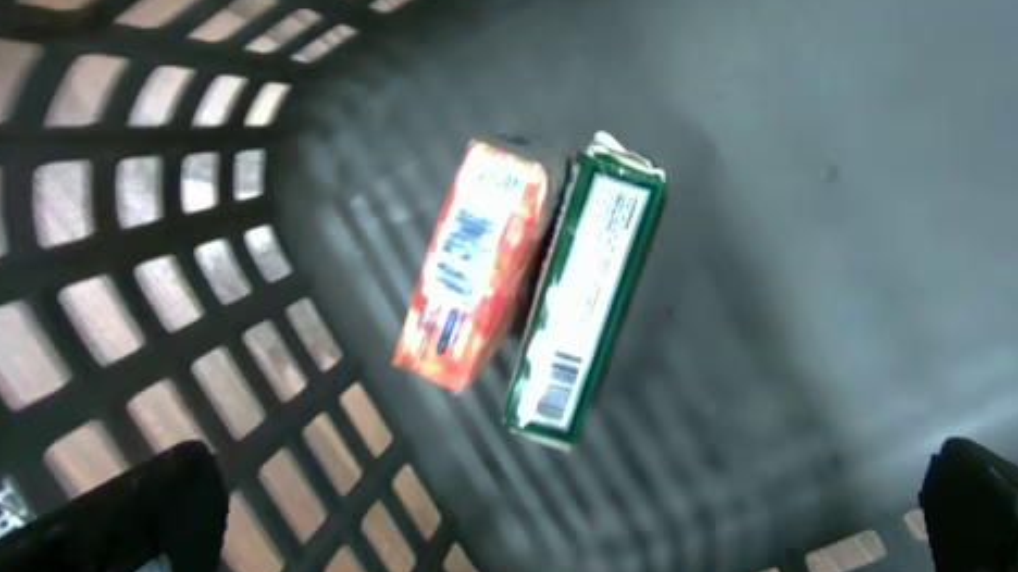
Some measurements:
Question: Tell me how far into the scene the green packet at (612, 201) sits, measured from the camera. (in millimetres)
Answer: 211 mm.

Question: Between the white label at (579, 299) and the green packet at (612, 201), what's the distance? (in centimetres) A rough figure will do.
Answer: 3 cm.

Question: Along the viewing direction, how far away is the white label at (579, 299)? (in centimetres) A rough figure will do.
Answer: 22 cm.

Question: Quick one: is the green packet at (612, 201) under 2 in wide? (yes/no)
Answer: Yes.

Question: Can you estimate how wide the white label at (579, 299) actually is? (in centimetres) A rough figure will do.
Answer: 2 cm.

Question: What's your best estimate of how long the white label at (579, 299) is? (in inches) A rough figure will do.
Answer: 3 in.

